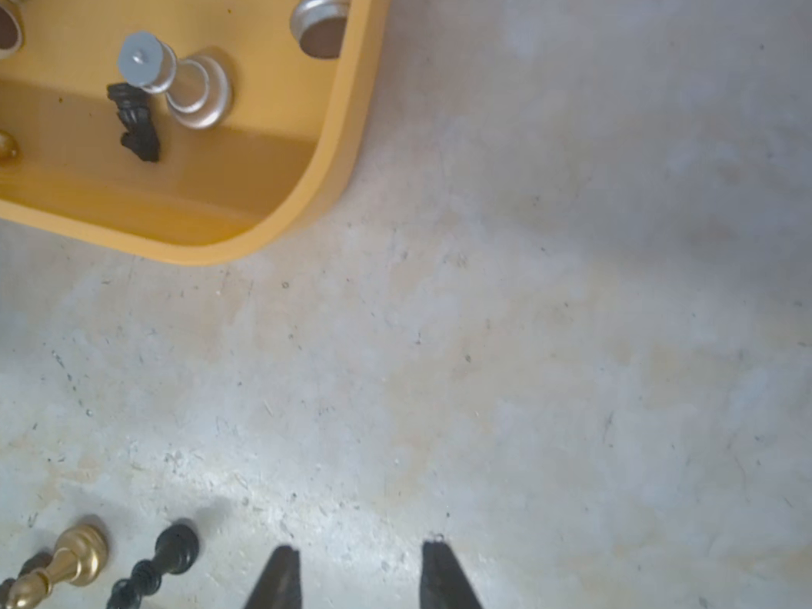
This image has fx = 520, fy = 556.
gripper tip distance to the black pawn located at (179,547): 168 millimeters
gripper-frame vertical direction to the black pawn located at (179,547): down
